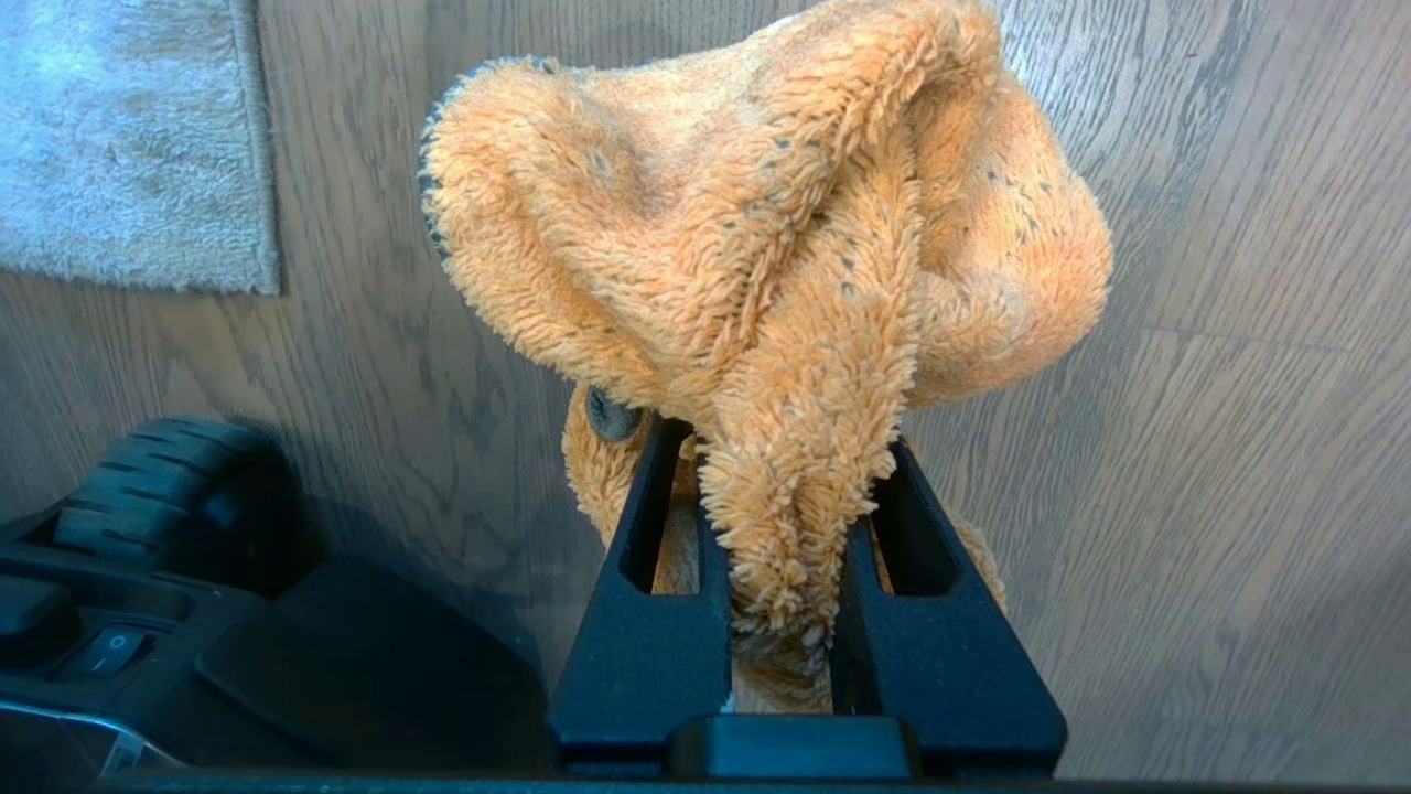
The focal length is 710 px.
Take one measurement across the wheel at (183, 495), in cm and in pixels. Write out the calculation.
Actual span ≈ 13.8 cm
Edge pixels: (87, 477), (297, 517)
Span in the image = √((297 - 87)² + (517 - 477)²) = 214 px
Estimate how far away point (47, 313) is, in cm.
47.0
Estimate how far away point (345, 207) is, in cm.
43.0
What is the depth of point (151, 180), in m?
0.407
